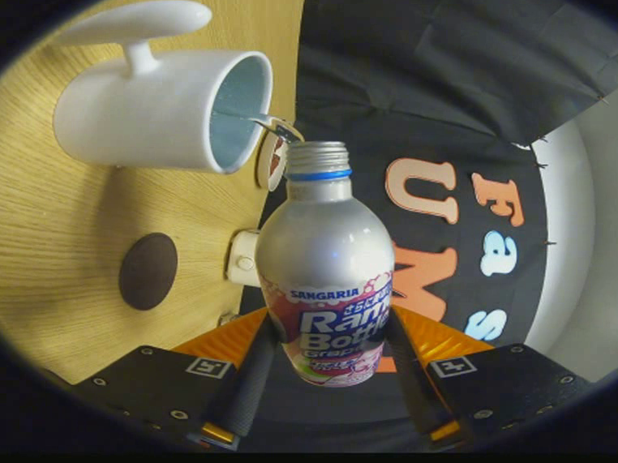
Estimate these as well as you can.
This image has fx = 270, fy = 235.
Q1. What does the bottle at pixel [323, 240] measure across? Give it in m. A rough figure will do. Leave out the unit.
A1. 0.06

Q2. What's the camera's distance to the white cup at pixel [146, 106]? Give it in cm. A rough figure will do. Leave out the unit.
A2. 8

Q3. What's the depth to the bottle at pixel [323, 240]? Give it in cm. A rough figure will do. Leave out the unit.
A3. 10

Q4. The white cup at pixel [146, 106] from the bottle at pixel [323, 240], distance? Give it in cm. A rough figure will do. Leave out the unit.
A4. 9

